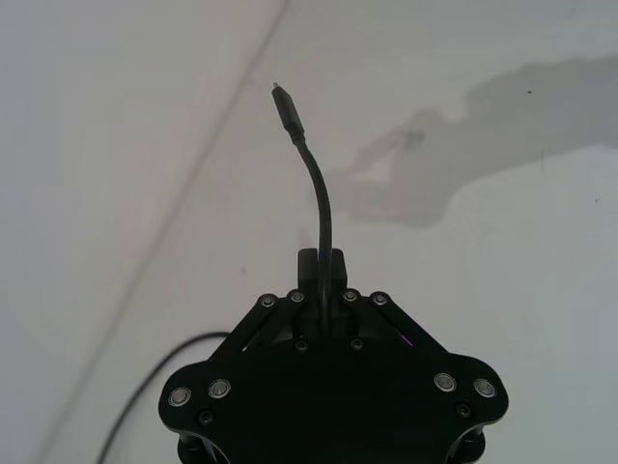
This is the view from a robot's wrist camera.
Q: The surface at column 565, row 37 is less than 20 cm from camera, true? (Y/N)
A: N
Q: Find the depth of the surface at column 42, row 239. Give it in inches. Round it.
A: 14 in
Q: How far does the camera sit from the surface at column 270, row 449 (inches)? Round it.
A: 3 in
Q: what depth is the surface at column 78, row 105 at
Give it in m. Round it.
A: 0.37 m
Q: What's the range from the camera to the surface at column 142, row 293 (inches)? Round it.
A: 14 in
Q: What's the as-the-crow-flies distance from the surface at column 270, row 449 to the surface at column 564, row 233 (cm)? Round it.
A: 23 cm
